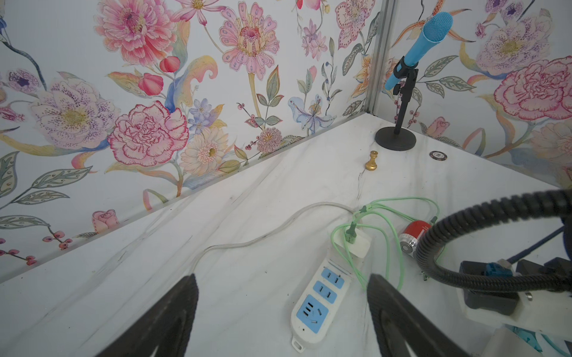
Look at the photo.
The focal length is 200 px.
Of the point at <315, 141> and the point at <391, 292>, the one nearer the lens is the point at <391, 292>.
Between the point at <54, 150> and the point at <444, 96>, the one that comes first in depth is the point at <54, 150>.
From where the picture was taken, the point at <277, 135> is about 63.4cm away.
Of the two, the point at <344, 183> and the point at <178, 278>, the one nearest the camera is the point at <178, 278>.
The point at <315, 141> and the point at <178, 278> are 49.8cm apart.
